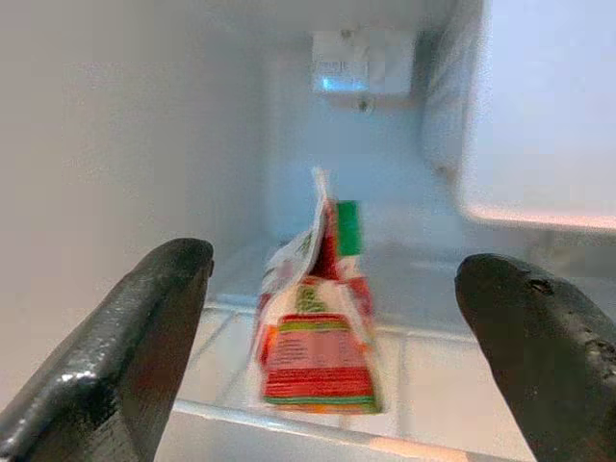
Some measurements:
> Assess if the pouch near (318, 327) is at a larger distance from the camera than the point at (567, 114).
yes
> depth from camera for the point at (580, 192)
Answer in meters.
0.111 meters
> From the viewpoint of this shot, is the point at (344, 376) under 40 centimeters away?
yes
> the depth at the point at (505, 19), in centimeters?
10.5 centimeters
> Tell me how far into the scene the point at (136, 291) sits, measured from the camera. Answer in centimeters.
6.9 centimeters
